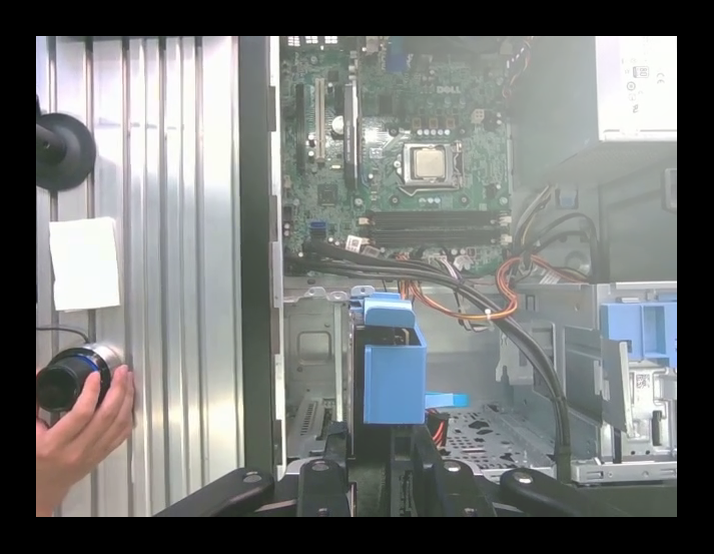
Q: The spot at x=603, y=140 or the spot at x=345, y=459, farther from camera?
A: spot at x=603, y=140
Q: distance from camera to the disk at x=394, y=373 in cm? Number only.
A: 12.1
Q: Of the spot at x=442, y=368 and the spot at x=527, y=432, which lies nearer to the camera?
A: spot at x=527, y=432
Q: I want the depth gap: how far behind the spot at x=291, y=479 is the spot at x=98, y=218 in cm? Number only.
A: 32.1
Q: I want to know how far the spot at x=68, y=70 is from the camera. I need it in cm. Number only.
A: 43.2
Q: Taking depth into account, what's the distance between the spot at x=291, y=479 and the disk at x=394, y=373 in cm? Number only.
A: 4.1
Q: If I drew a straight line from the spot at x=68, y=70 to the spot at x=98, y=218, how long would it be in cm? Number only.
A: 16.8
